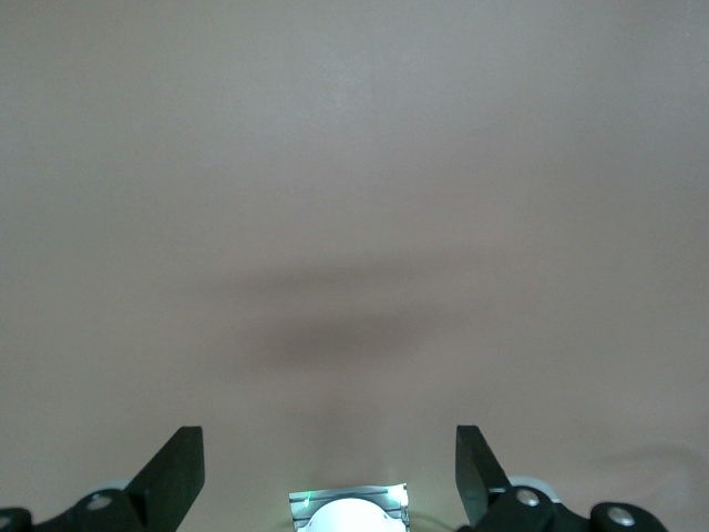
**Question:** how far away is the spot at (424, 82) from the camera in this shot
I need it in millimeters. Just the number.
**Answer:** 553

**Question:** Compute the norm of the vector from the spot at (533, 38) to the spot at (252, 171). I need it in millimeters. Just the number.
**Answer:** 402

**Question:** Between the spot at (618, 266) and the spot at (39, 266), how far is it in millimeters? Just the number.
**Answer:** 828

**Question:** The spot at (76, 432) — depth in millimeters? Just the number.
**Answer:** 661

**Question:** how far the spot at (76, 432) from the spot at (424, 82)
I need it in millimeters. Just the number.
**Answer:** 729

